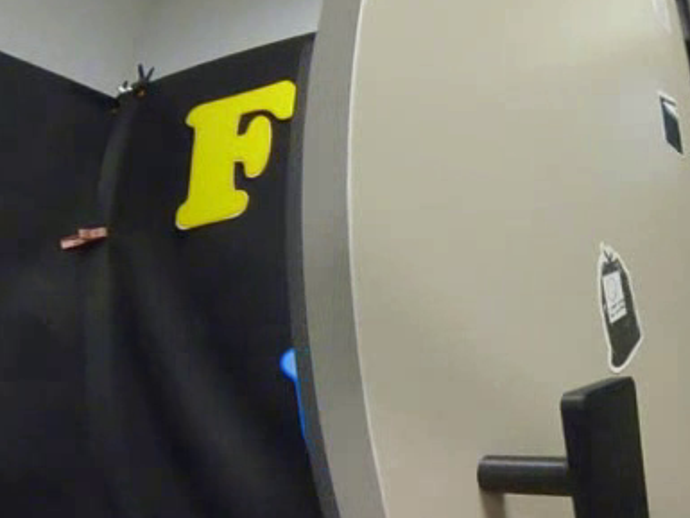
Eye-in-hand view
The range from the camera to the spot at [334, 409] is 12.1cm.
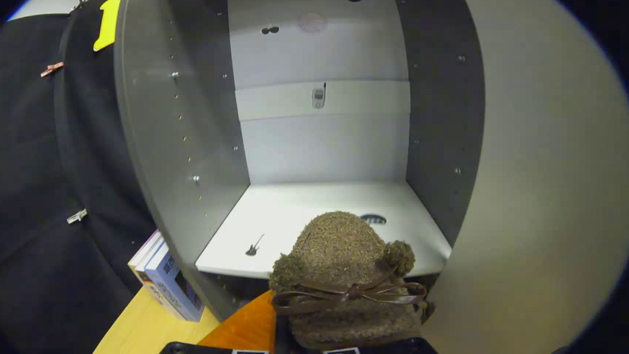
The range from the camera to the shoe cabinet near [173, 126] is 25.1cm.
